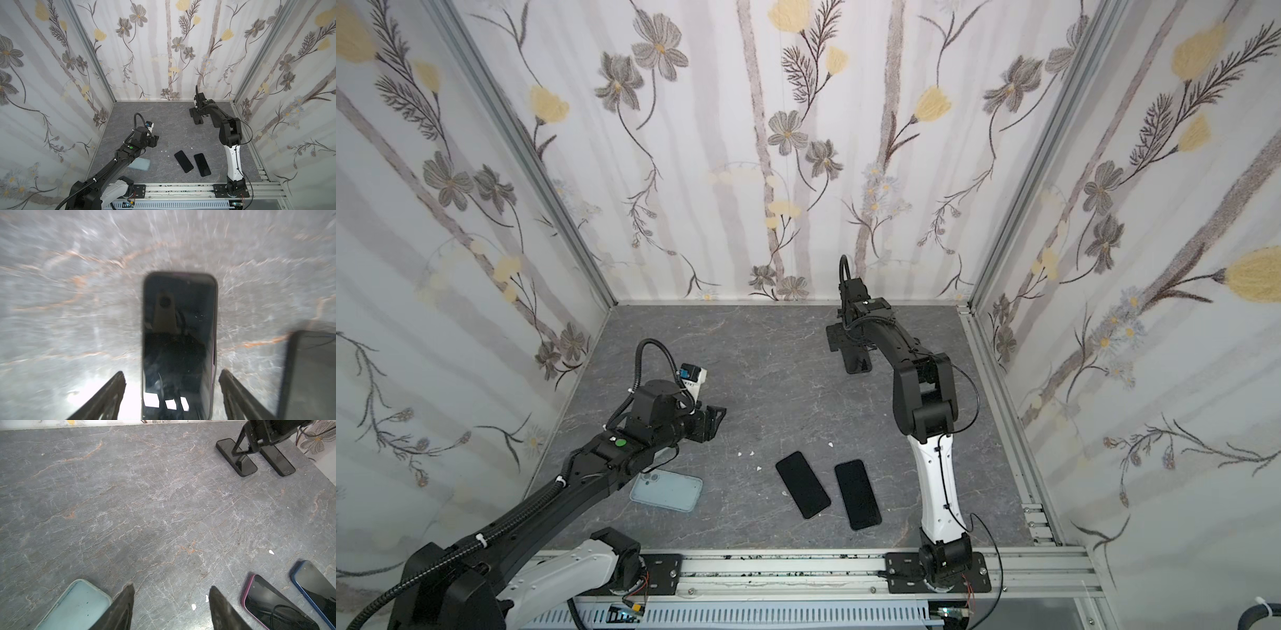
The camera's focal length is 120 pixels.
Operator: In your own frame, how far and which ways do you need to move to touch the pink-edged phone at column 272, row 605? Report lengths in cm. Just the number. Use signs: + is right and down and forward.
Robot: [+19.4, +14.4, +7.1]
Operator: Please tell me the depth of the case at column 76, row 604 as seen from the camera. Report lengths in cm. Just the number.
Robot: 18.5
Operator: Is the case at column 76, row 604 leftwards compared to the claw?
Robot: Yes
